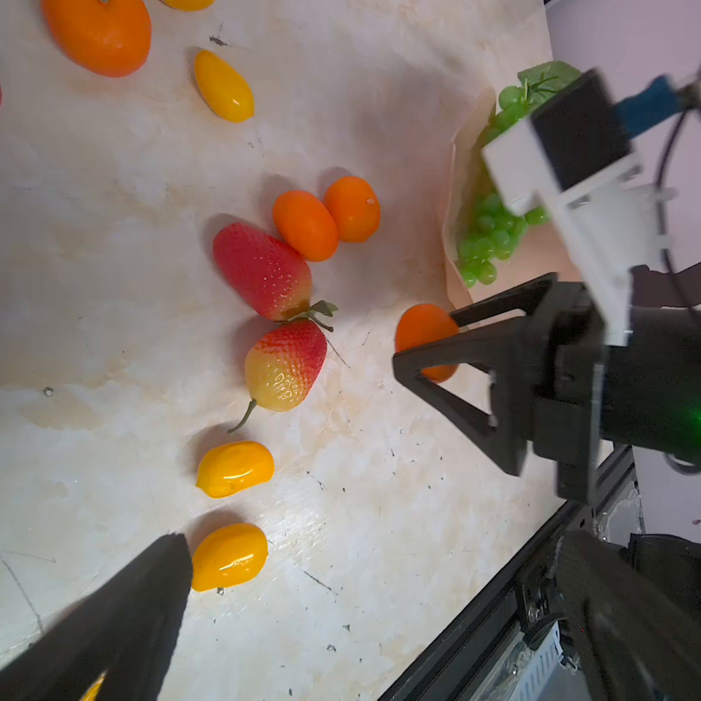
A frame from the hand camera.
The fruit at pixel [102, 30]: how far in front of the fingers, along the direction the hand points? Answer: 14.8 cm from the fingertips.
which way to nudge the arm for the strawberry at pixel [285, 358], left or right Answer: I'd say left.
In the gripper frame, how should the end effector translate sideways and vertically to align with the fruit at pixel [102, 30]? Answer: Move the gripper 11.7 cm to the left and 12.3 cm up.
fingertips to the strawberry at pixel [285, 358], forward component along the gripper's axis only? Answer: It's 11.9 cm.
